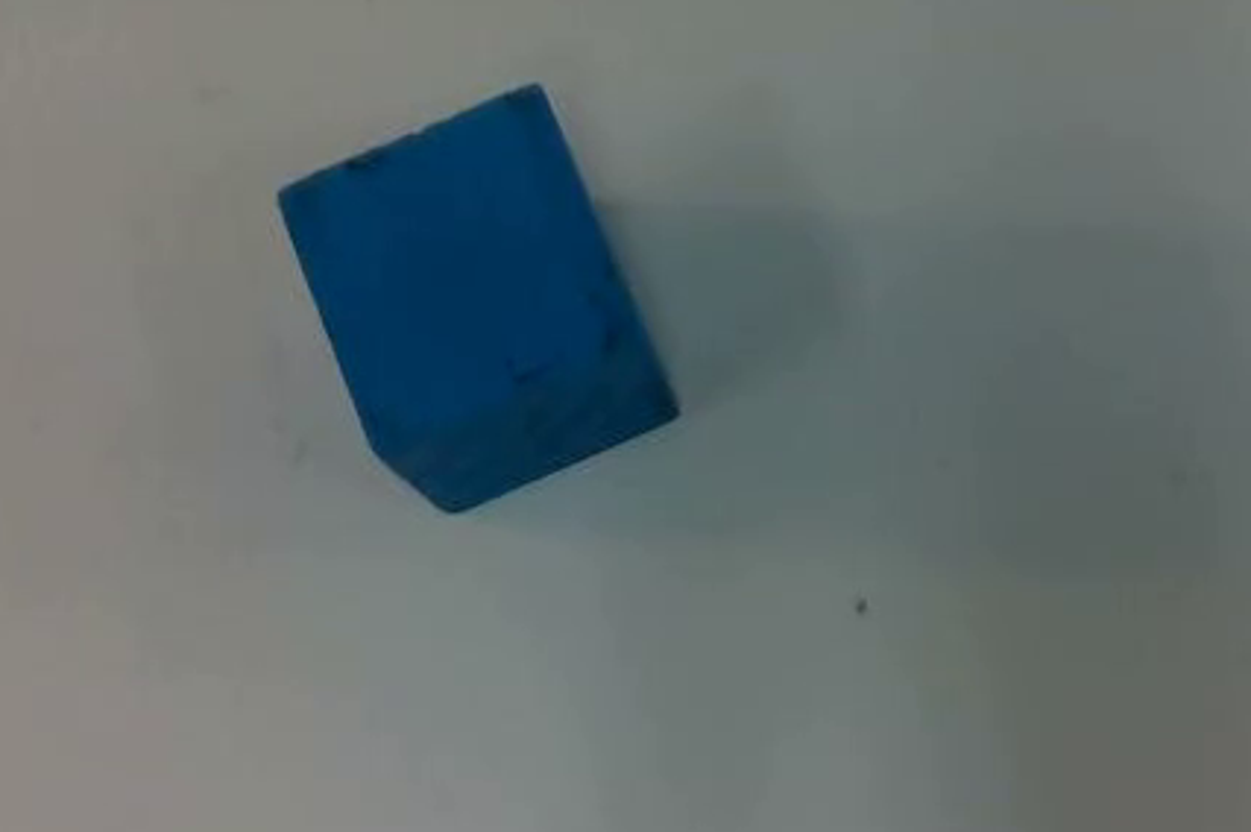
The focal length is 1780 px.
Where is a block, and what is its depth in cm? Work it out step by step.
Pixel: (479, 297)
Edge pixels: (405, 138), (546, 475)
Size in pixels = sqrt((546 - 405)**2 + (475 - 138)**2) = 365 px
Real size ~ 6.6 cm
Distance from the camera = focal length * real size / size in pixels = 1780 * 6.6 / 365 = 32.2 cm
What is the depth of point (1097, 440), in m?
0.33
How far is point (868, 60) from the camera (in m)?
0.35
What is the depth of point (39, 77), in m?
0.37
